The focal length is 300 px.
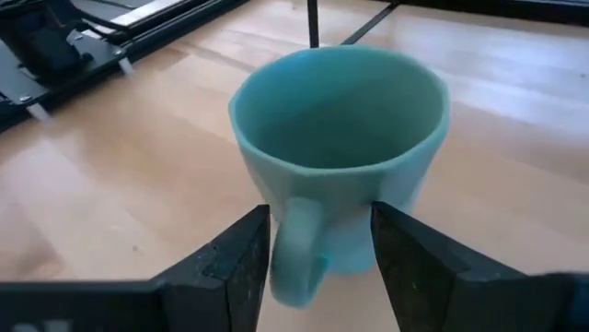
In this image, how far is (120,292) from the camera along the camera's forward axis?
0.117 feet

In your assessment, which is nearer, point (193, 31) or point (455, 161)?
point (455, 161)

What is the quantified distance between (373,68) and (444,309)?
11.0 centimetres

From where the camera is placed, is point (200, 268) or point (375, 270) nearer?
point (200, 268)

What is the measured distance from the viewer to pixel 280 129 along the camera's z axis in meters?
0.155

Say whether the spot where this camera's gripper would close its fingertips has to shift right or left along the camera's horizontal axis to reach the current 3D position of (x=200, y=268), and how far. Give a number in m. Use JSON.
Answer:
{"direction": "left", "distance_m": 0.030}

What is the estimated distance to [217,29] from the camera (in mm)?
438

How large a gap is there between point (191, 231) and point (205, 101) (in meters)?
0.157

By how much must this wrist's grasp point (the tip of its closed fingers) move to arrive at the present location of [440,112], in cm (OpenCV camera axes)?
(4.6, -4.0, 0.5)

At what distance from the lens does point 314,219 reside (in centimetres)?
10.1

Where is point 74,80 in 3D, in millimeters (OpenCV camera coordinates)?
(-243, -96, 329)

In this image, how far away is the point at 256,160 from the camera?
0.106 m

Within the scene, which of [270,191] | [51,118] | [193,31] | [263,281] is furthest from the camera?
[193,31]

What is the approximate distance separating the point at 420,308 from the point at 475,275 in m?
0.022

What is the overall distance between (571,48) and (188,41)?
447 mm

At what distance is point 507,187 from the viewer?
0.638 feet

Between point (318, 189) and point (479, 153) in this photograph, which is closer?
point (318, 189)

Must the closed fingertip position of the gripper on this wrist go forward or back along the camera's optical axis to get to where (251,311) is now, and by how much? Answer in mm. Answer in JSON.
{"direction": "back", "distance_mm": 32}

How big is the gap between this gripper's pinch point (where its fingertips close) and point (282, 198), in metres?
0.016

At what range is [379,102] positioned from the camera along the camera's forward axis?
14.9cm

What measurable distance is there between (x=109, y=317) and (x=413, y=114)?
133 millimetres

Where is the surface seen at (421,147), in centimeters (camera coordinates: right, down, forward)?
(4.2, -0.7, 9.8)

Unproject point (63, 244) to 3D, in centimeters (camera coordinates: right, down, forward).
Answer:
(-16.0, 5.4, 20.8)

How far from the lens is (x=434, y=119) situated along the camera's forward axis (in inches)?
4.72

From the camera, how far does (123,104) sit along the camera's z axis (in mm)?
328

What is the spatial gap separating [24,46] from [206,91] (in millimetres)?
195

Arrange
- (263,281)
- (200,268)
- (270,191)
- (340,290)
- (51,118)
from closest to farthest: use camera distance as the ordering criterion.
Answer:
(200,268) < (263,281) < (270,191) < (340,290) < (51,118)
